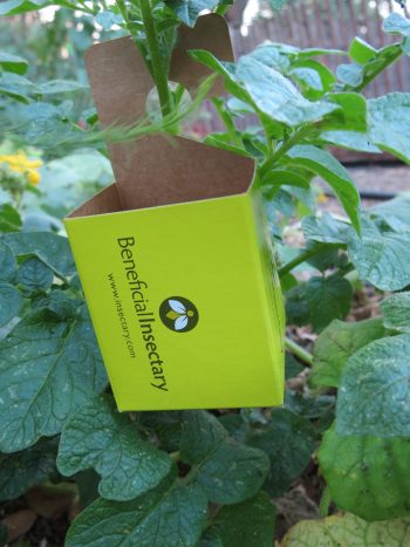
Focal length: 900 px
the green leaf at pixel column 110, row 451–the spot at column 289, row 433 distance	10.8 centimetres.
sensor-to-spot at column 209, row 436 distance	39.9 centimetres.
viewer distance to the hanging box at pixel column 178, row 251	33.1 centimetres.
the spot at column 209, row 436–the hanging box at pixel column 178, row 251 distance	10.6 centimetres.
